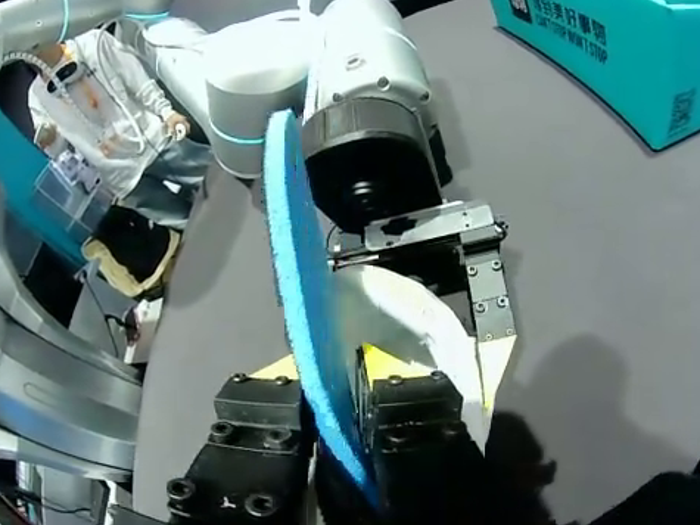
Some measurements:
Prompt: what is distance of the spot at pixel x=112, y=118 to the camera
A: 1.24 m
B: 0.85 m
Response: B

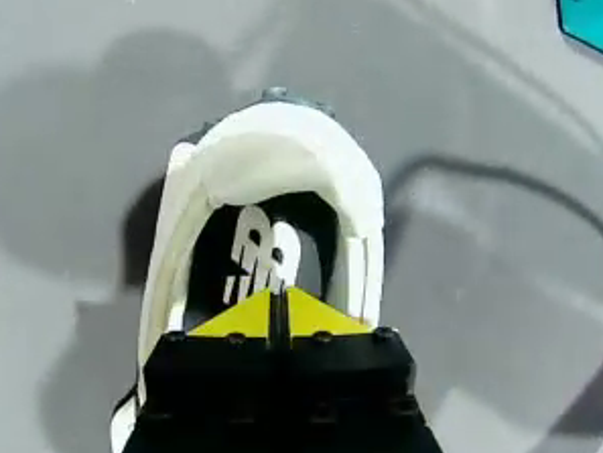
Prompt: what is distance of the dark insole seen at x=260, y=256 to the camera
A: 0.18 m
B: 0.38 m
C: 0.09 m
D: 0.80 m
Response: A

